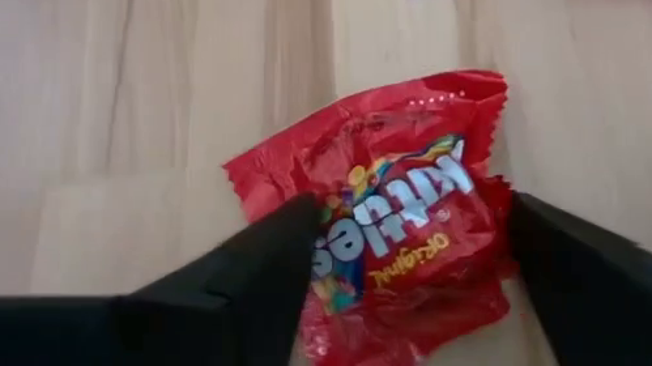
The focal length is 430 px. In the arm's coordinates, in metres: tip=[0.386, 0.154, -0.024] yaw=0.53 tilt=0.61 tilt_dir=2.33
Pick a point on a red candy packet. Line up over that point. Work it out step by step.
Red candy packet: pixel (400, 178)
Spot straight below the gripper: (416, 205)
Error right in the image ≈ -0.003 m
Error up in the image ≈ 0.005 m
Image right, in the arm's axes = (cos(yaw), sin(yaw)) = (cos(0.53), sin(0.53)) = (0.863, 0.506)
Image up, in the arm's axes = (-sin(yaw), cos(yaw)) = (-0.506, 0.863)
Move = error right × image right + error up × image up = -0.003 × (0.863, 0.506) + 0.005 × (-0.506, 0.863) = (-0.005, 0.003) m
New position = tip + move = (0.386, 0.154) + (-0.005, 0.003) = (0.381, 0.157) m
Distance to move = √((-0.005)² + 0.003²) = 0.006 m
Lined up to begin with (within 0.02 m)? 0.006 < 0.02, so yes
